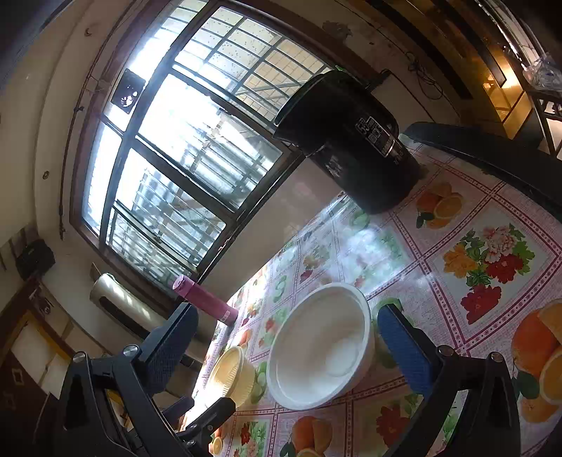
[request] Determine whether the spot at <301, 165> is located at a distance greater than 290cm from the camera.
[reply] nope
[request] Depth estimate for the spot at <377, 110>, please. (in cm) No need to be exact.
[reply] Its depth is about 30cm.
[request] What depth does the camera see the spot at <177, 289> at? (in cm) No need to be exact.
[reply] Estimated at 60cm.
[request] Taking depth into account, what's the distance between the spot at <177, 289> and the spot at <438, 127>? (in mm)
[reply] About 804mm.
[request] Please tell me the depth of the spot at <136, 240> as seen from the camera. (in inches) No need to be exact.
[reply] It's roughly 68in from the lens.
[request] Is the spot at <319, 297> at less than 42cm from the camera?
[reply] yep
